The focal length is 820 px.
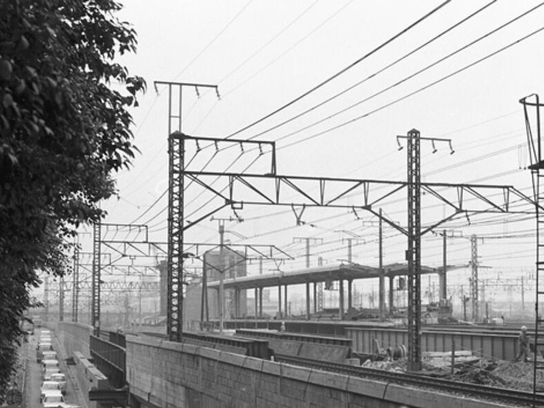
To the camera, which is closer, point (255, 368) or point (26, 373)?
point (255, 368)

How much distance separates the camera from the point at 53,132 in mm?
7087

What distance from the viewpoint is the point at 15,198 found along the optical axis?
25.7ft

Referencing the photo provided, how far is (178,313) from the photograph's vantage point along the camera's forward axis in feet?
116

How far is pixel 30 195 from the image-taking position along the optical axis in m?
8.33

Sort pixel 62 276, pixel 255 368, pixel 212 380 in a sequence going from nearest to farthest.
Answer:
pixel 62 276 → pixel 255 368 → pixel 212 380

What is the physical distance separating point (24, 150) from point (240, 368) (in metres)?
18.1

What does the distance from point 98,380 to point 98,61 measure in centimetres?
3648

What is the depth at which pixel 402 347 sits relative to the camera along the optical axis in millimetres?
38041

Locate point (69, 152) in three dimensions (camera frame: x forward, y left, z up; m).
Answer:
(8.03, 1.98, 0.50)

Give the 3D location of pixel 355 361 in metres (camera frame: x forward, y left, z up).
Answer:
(36.17, -3.69, -6.98)

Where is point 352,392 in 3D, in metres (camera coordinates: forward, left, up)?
(17.48, -1.71, -4.02)

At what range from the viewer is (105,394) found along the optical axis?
42.1m

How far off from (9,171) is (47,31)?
166 cm

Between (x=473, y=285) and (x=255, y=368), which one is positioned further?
(x=473, y=285)

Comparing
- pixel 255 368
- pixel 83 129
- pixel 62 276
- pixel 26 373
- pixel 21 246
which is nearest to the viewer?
pixel 83 129

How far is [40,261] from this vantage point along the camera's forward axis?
513 inches

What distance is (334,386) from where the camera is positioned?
59.9 feet

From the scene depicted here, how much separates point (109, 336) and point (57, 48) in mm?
62105

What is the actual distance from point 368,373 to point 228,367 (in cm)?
627

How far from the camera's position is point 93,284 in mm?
71795

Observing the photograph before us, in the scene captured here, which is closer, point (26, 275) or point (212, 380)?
point (26, 275)

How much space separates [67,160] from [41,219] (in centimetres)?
128
